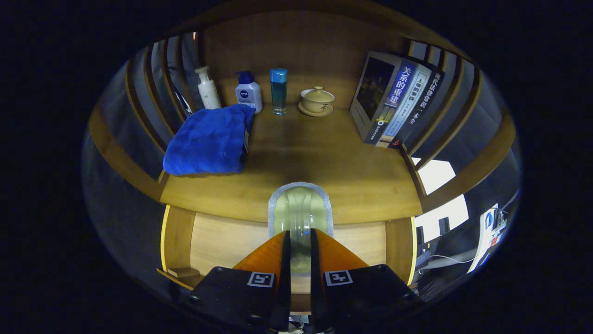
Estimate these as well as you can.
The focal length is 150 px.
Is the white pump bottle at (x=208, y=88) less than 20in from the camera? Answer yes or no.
Yes
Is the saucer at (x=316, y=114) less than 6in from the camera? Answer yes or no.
No
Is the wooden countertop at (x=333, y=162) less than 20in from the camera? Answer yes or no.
Yes
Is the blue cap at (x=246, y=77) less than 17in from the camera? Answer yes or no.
Yes
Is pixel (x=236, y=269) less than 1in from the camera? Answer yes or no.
No
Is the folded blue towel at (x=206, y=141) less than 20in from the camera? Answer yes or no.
Yes
